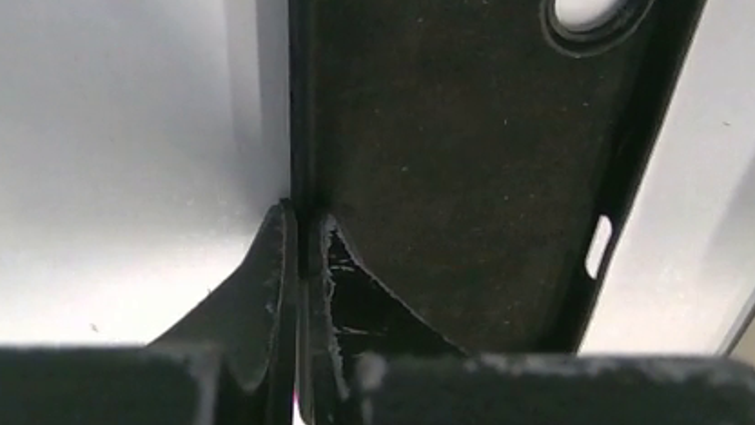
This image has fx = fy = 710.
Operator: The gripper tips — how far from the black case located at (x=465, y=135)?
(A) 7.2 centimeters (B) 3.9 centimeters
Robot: (B) 3.9 centimeters
